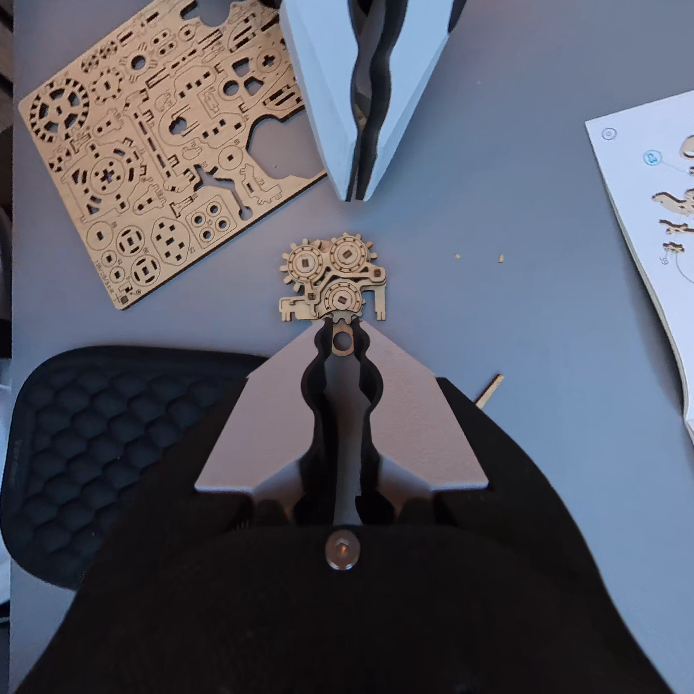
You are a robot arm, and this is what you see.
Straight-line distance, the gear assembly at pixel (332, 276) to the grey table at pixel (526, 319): 10.0 cm.
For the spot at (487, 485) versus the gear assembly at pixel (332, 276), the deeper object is the gear assembly at pixel (332, 276).
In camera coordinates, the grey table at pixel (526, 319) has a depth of 14.6 cm.
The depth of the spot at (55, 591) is 16.5 cm.
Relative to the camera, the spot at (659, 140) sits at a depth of 14.3 cm.
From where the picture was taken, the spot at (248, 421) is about 8.0 cm away.
